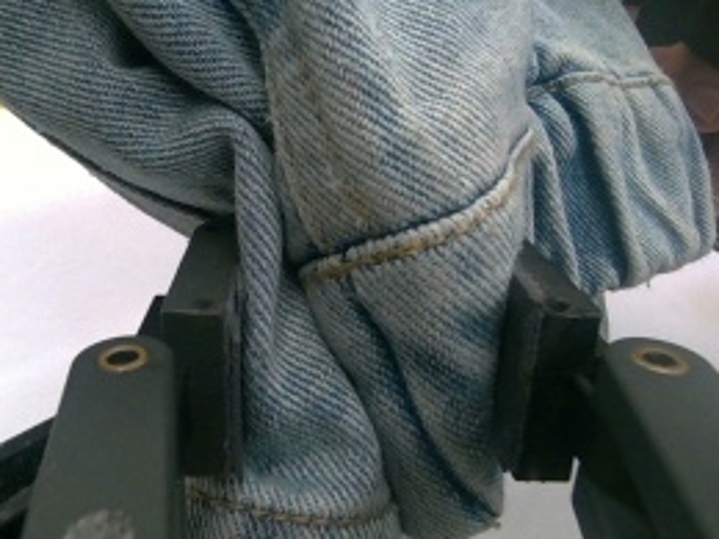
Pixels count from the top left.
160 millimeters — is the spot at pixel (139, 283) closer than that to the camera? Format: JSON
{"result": false}
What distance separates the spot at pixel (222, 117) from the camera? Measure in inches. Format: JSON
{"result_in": 3.1}
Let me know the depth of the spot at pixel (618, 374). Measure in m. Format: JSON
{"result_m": 0.073}
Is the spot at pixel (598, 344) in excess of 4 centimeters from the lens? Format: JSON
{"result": true}
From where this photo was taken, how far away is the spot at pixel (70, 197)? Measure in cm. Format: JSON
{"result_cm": 34.1}
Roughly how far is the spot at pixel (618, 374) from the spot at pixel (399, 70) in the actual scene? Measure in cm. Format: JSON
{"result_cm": 4.4}
